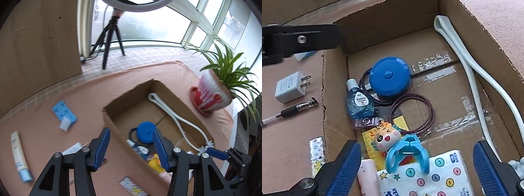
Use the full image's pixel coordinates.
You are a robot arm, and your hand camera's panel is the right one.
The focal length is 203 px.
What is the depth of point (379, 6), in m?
0.236
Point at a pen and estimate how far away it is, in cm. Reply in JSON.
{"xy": [284, 114], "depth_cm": 23.8}
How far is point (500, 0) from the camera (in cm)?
30.0
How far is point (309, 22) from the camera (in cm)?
36.4
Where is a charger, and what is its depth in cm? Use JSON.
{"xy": [291, 88], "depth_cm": 24.0}
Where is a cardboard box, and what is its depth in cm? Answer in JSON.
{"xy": [389, 17], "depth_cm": 25.2}
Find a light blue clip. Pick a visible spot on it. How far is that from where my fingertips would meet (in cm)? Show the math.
Where the fingertips would meet: pixel (418, 148), depth: about 12.9 cm
Light blue clip: pixel (407, 153), depth: about 15.7 cm
Forward = object depth - fingertip depth = 15.7 - 12.9 = 2.8 cm
Right of the fingertips: about -0.8 cm
Down from the fingertips: about 1.2 cm
Distance = sqrt(forward^2 + right^2 + down^2) = sqrt(2.8^2 + (-0.8)^2 + 1.2^2) = 3.1 cm
